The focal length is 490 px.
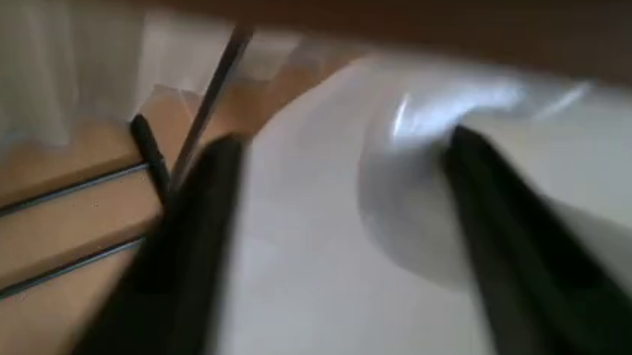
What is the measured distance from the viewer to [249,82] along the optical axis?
4.490 ft

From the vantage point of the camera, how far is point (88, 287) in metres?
1.048

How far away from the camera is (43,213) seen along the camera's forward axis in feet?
3.465

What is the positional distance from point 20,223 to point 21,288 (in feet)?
0.463

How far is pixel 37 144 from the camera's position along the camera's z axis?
1.081m

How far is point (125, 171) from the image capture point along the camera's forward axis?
1.157 m

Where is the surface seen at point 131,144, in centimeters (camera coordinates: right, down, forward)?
(-45.9, -8.2, 118.5)

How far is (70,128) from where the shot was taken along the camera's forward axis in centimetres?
107.2

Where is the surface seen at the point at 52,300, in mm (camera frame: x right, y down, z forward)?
(-559, 262, 1011)

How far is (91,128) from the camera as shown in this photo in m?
1.157

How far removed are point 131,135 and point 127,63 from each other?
0.326m

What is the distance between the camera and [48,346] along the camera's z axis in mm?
980

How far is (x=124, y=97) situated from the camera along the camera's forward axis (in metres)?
1.040

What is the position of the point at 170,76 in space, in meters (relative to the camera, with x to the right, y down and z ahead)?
(-0.362, -0.251, 1.177)
